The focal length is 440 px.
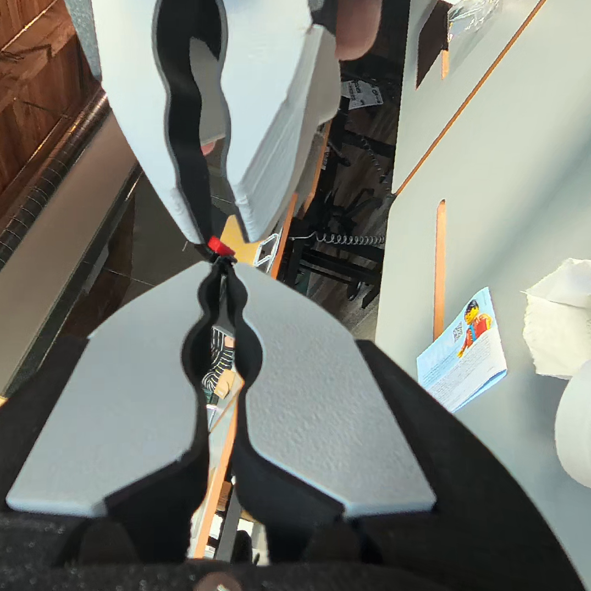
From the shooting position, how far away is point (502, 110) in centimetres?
61.4

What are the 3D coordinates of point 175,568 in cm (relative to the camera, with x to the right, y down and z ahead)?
(-1.5, 3.3, 5.1)

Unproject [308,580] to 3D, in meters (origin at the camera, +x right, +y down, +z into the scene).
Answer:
(0.001, 0.033, 0.052)

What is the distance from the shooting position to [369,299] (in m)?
3.031

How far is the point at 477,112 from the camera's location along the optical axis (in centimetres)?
68.0

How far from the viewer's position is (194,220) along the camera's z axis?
13.1cm

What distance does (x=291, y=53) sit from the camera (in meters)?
0.106

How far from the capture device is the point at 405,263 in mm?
733

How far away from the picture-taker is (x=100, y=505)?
60 mm

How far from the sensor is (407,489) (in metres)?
0.069

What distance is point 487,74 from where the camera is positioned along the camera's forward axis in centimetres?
69.7
